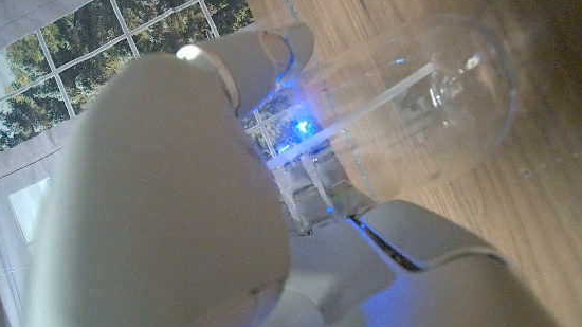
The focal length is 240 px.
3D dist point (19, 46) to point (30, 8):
3.6 in.
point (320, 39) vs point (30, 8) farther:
Point (30, 8).
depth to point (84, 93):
22.3 in.
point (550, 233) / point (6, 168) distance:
35.4 in.
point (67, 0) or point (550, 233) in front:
Point (550, 233).
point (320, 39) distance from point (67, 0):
28.4 in.
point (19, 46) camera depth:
22.7 in.
